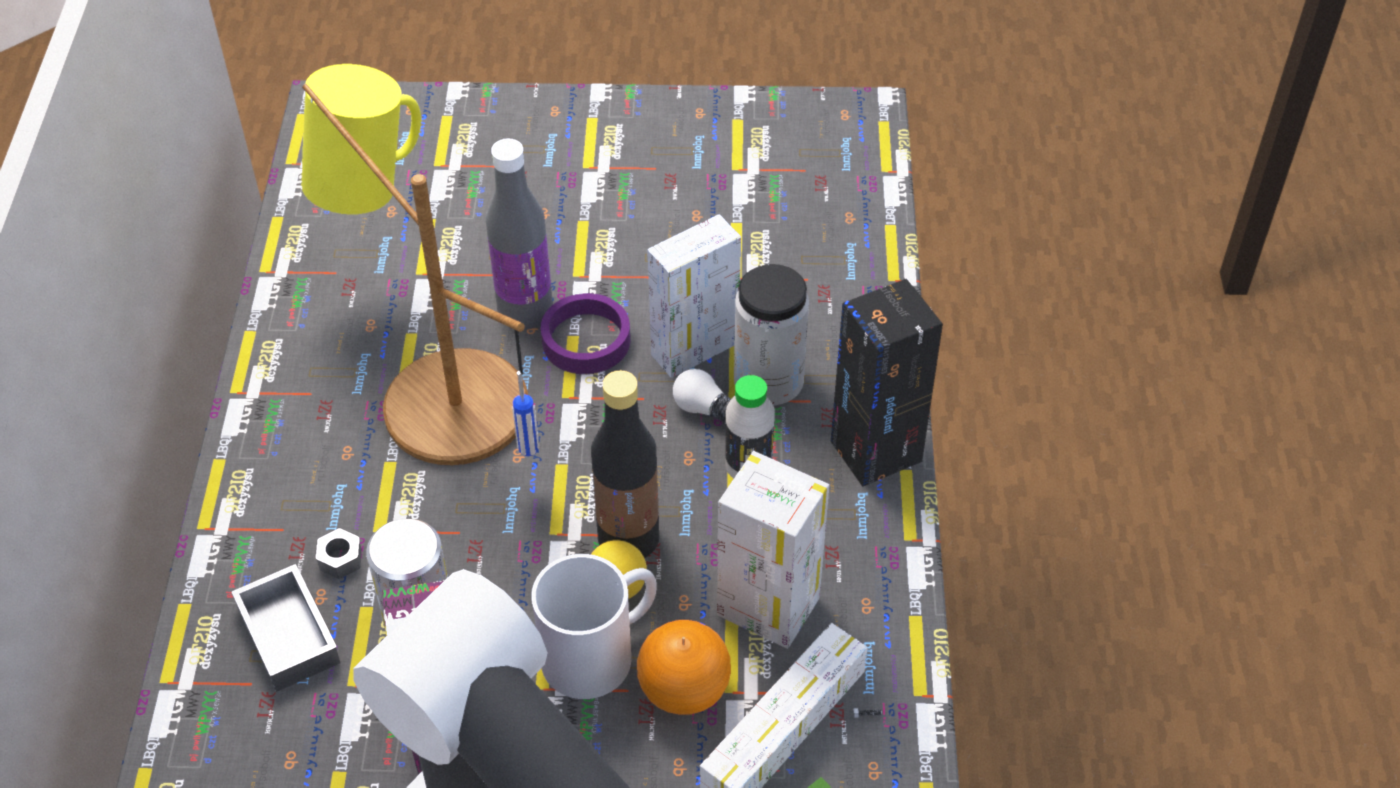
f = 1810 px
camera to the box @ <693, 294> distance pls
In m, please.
1.81
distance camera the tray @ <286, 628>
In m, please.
1.69
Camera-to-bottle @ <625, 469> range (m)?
1.63
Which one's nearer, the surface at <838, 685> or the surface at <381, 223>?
surface at <838, 685>
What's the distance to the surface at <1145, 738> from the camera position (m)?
2.66
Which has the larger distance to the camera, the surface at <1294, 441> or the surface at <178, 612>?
surface at <1294, 441>
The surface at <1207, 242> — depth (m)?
3.31
